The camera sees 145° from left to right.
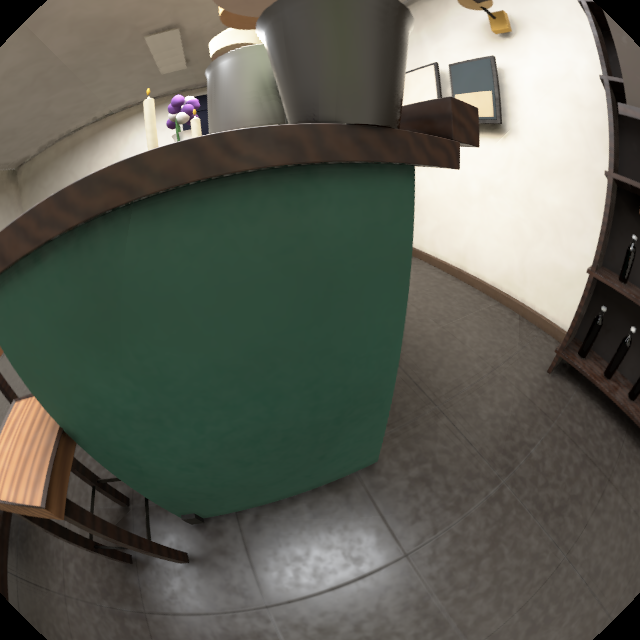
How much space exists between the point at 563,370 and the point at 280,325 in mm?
1815

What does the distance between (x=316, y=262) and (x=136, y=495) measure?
4.067ft

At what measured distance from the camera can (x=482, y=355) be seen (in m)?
1.33

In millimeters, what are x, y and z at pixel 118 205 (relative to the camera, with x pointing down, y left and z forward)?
(-123, 217, 192)

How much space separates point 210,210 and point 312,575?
1.02 m

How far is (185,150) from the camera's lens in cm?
19.6

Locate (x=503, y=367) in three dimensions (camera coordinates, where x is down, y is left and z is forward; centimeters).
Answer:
(28.4, -109.7, 122.0)

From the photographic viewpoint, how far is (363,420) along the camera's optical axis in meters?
0.67

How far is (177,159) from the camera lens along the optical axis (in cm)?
19.7

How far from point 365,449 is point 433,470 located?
13.49 inches

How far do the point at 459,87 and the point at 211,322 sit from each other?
8.071 feet

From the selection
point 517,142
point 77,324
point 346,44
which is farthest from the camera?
point 517,142

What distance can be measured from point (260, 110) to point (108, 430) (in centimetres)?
73.9

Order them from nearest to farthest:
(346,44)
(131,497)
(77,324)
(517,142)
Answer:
(346,44), (77,324), (131,497), (517,142)

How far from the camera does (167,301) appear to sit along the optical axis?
31.5 cm

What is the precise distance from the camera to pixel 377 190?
1.153ft

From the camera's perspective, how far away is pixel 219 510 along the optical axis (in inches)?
27.11

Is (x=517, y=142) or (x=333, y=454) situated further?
(x=517, y=142)

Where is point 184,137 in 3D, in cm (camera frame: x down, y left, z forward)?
(-110.9, 82.3, 110.2)

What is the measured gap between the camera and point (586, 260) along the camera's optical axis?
98.6 cm

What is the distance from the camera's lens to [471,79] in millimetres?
1072

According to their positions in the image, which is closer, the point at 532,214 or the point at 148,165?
the point at 148,165
